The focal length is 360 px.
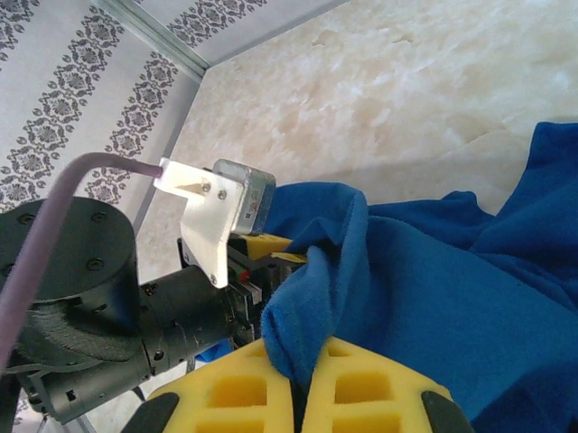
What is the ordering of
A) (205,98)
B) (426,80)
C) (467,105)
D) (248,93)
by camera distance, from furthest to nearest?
(205,98) → (248,93) → (426,80) → (467,105)

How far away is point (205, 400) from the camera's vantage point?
63 mm

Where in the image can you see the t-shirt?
(433, 298)

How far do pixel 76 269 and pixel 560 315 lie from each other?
0.758ft

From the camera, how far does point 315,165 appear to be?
42.6 centimetres

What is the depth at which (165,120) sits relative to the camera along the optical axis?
81.6 cm

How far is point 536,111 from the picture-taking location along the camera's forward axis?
275mm

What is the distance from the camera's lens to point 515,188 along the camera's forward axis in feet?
0.87

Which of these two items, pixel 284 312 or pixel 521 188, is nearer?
pixel 284 312

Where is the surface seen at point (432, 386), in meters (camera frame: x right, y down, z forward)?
(0.027, 0.031, 0.066)

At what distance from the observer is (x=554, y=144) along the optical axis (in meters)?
0.24

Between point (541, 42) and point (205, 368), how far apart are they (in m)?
0.36

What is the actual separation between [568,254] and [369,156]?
20.4cm

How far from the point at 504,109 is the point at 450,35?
12.1 cm

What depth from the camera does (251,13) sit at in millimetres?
652

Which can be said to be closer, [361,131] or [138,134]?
[361,131]

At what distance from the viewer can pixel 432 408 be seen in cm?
5.9

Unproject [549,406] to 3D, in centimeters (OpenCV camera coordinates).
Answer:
(13.6, 9.8, 18.4)
